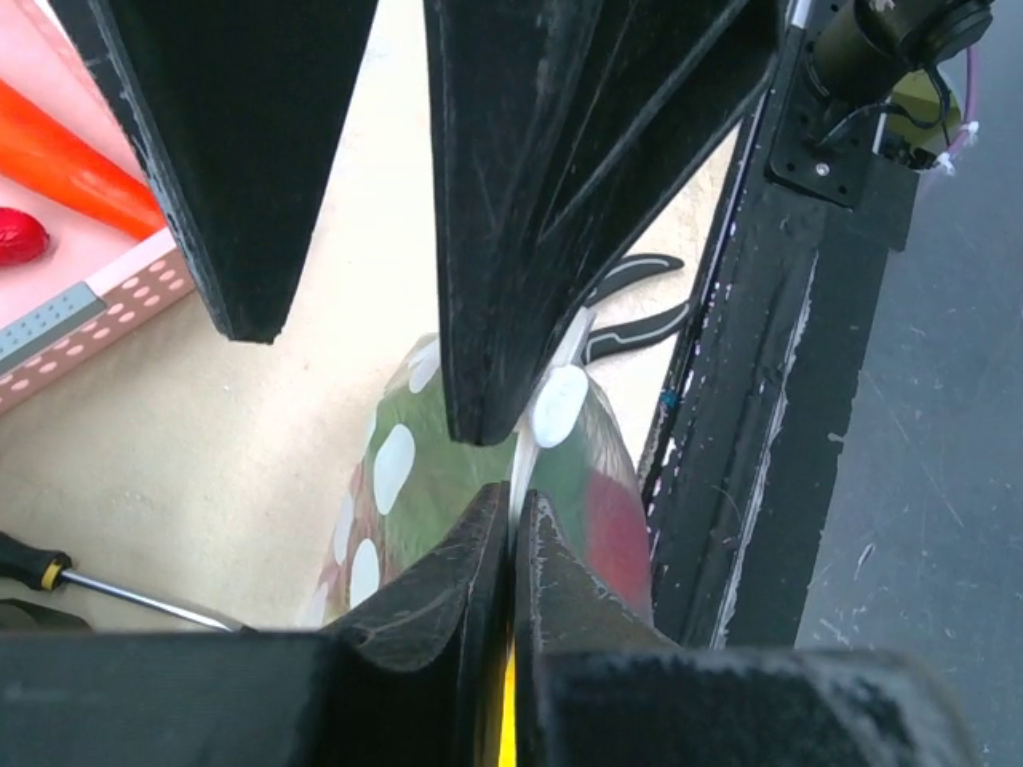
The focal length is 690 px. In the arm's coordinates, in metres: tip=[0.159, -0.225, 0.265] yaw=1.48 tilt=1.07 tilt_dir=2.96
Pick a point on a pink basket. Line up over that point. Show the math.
Pink basket: pixel (71, 294)
Spot straight below the gripper: (468, 529)
Gap right in the picture ~ -0.181 m
Gap up in the picture ~ 0.097 m
Picture right, in the arm's axes = (cos(yaw), sin(yaw)) = (cos(1.48), sin(1.48)) = (0.091, 0.996)
Picture up, in the arm's axes = (-sin(yaw), cos(yaw)) = (-0.996, 0.091)
Move = gap right * picture right + gap up * picture up = -0.181 * (0.091, 0.996) + 0.097 * (-0.996, 0.091) = (-0.113, -0.171) m
Goal = tip + move = (0.159, -0.225) + (-0.113, -0.171) = (0.046, -0.396) m
Distance to move = sqrt((-0.113)**2 + (-0.171)**2) = 0.205 m
Lined up already (within 0.02 m)? 0.205 >= 0.02, so no
